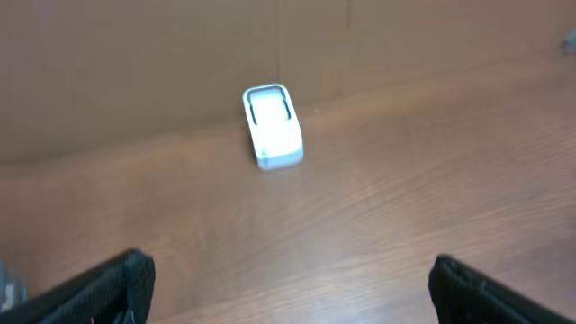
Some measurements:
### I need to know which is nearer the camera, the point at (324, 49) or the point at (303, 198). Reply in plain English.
Looks like the point at (303, 198).

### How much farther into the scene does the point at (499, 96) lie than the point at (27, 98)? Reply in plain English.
0.179 m, approximately.

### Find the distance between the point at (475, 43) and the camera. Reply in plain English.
About 0.692 m.

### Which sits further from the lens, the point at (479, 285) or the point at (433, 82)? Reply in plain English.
It's the point at (433, 82).

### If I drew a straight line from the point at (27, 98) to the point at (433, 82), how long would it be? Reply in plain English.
~0.866 m

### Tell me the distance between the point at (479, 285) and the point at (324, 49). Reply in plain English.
The distance is about 0.582 m.

